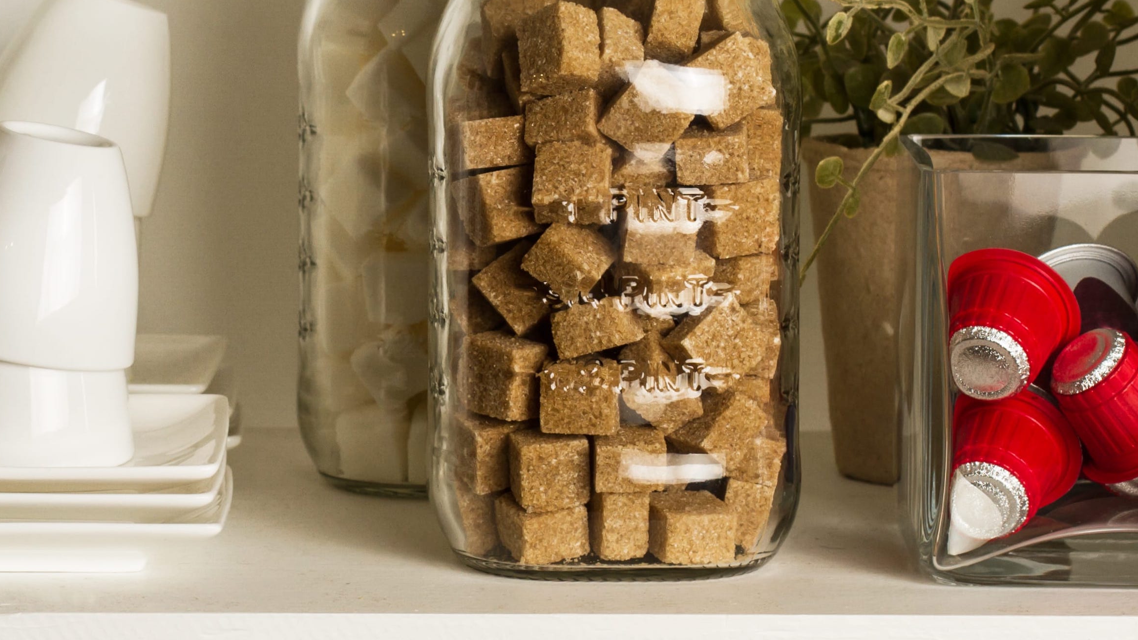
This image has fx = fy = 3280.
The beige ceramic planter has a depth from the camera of 94 cm.
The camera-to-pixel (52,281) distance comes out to 85 cm.
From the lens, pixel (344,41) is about 93 cm away.
